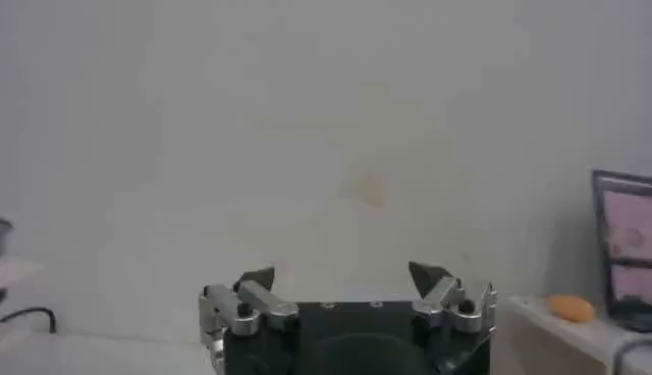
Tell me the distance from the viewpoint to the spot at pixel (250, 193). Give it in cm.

Roughly 58.3 cm.

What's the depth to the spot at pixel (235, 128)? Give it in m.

Somewhere near 0.580 m.

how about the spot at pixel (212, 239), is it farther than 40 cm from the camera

yes

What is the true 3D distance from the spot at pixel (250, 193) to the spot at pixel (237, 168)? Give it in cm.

About 4.8 cm apart.

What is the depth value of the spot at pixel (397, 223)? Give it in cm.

I'd say 60.4 cm.

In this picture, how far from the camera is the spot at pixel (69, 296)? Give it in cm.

Estimated at 56.5 cm.

